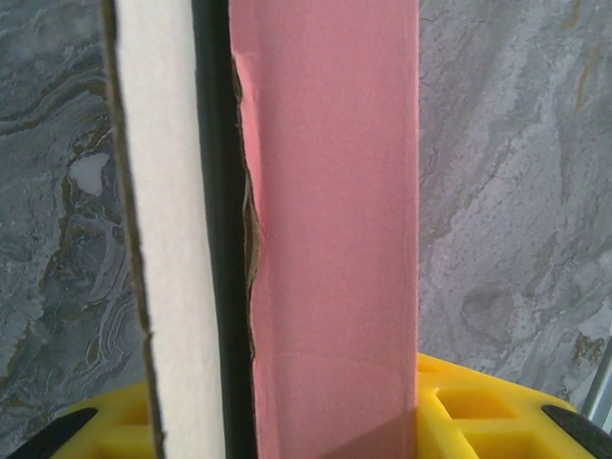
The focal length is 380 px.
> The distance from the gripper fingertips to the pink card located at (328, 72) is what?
About 6.9 centimeters
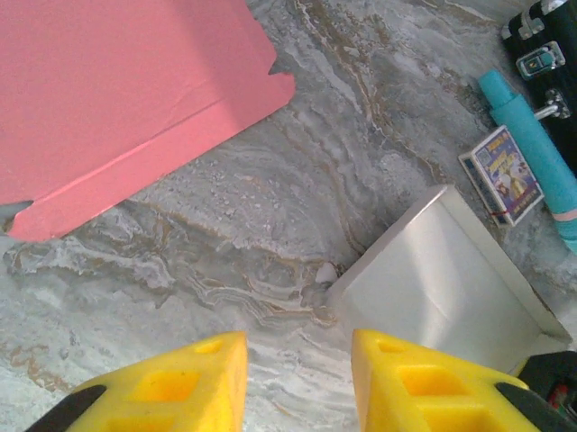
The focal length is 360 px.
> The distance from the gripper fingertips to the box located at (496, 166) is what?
About 33.6 centimeters
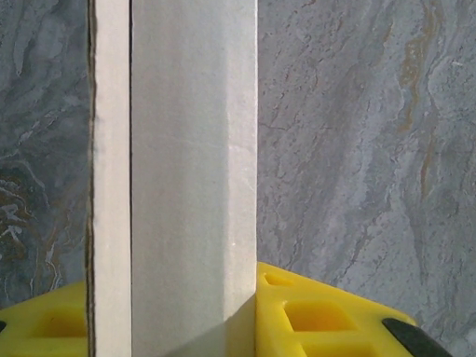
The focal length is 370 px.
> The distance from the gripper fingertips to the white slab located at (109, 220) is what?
About 4.7 centimeters
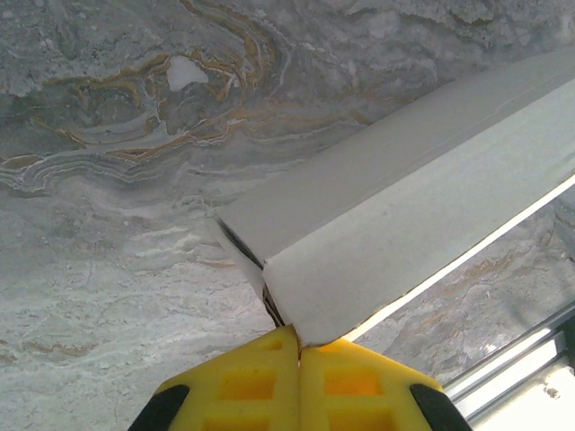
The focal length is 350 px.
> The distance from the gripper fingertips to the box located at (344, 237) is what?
About 3.6 centimeters
